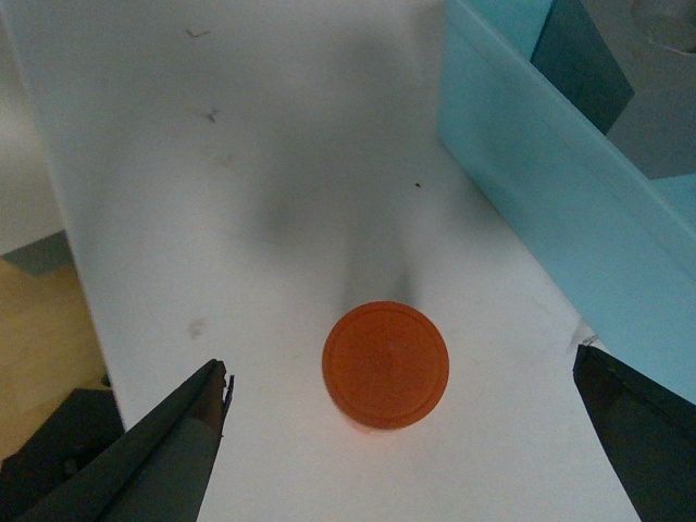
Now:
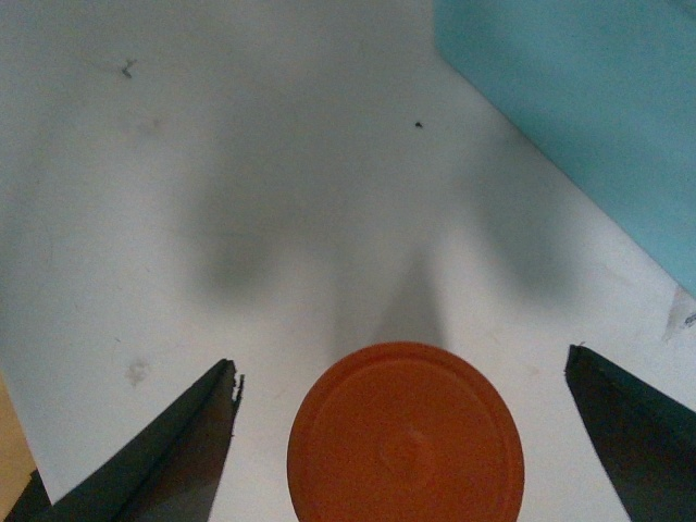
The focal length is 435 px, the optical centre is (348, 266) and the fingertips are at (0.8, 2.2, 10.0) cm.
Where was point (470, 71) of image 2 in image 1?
[458, 154]
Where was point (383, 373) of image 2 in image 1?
[380, 316]
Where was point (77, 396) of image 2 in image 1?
[149, 340]
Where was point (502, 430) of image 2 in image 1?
[439, 353]
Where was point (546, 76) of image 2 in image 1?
[505, 168]
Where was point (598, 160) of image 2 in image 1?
[535, 228]
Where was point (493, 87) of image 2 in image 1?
[473, 168]
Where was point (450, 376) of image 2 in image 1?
[416, 323]
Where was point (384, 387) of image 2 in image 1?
[380, 324]
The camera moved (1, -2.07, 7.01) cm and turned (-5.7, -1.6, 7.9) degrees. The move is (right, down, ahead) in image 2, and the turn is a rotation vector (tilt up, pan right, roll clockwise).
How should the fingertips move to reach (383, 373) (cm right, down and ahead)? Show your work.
Same point in image 1: (380, 316)
Lens distortion: small
Without the rotation = (380, 316) rotated by (5.7, 1.6, -7.9) degrees = (396, 267)
Disparity in y = 267 - 373 = -106 px
Pixels from centre = 267 - 266 = 1 px
Depth = (focal length * move down - pixels from centre * move ahead) / disparity = (435 * (-2.07) - 1 * 7.01) / (-106) = (-900.45 - 7.01) / (-106) = -907.46 / (-106) = 8.6 cm
Right of the camera = (x - centre x) * depth / focal length = (383 - 348) * 8.6 / 435 = 0.7 cm
Down from the camera = (y - centre y) * depth / focal length = (373 - 266) * 8.6 / 435 = 2.1 cm
From the fingertips = (right, down, depth) - fingertips = (0.7, 2.1, 8.6) - (0.8, 2.2, 10.0) = (-0.1, -0.1, -1.4) cm
Would the fingertips close on that exact spot? yes
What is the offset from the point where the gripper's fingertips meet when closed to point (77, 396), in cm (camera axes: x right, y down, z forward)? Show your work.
Same point in image 1: (149, 340)
Lens distortion: small
Without the rotation = (149, 340) rotated by (5.7, 1.6, -7.9) degrees = (175, 321)
Disparity in x = 175 - 77 = 98 px
Pixels from centre = 175 - 348 = -173 px
Depth = (focal length * move right - pixels from centre * move ahead) / disparity = (435 * 1 - (-173) * 7.01) / 98 = (435 - (-1212.73)) / 98 = 1647.73 / 98 = 16.8 cm
Right of the camera = (x - centre x) * depth / focal length = (77 - 348) * 16.8 / 435 = -10.5 cm
Down from the camera = (y - centre y) * depth / focal length = (396 - 266) * 16.8 / 435 = 5.0 cm
From the fingertips = (right, down, depth) - fingertips = (-10.5, 5.0, 16.8) - (0.8, 2.2, 10.0) = (-11.3, 2.8, 6.8) cm
Would the fingertips close on that exact spot? no
